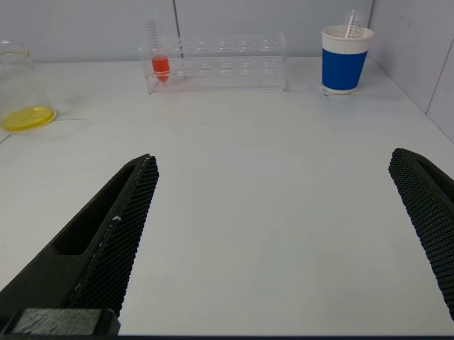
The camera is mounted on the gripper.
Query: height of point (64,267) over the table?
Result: about 0.153 m
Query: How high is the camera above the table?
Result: about 0.215 m
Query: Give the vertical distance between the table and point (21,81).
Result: about 0.065 m
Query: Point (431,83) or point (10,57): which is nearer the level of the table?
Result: point (431,83)
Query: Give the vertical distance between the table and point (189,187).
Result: about 0.000 m
